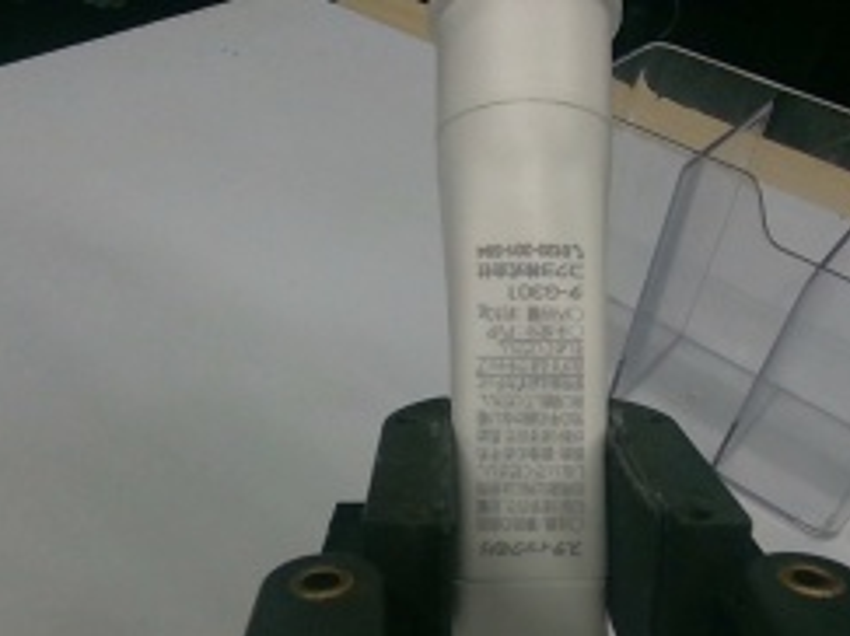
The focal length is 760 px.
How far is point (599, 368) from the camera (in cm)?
8.3
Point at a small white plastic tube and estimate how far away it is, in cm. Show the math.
Position in the image: (522, 47)
Opposite edges: (452, 337), (603, 337)
Span in pixels = 603 − 452 = 151 px
Real span ≈ 1.6 cm
Depth = focal length × real span ÷ span in pixels = 760 × 1.6 ÷ 151 = 8.1 cm
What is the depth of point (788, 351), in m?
0.209
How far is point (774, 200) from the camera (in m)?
0.245
